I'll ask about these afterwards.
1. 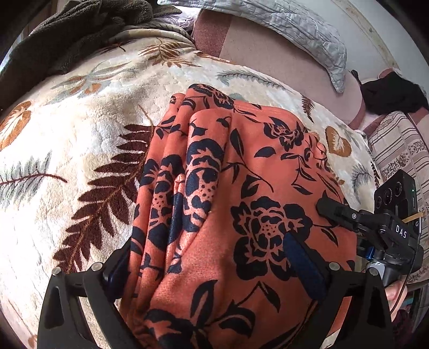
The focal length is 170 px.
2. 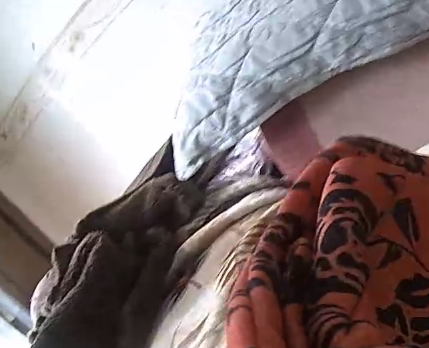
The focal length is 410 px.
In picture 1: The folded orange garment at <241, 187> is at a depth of 12.0 cm.
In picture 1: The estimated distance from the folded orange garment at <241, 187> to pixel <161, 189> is 5.8 cm.
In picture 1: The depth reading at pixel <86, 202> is 11.0 cm.
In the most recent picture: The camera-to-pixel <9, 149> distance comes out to 126.0 cm.
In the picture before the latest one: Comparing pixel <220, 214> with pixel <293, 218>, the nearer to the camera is pixel <220, 214>.
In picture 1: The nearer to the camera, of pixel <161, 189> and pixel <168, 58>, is pixel <161, 189>.
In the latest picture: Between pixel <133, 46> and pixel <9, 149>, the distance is 58.4 cm.
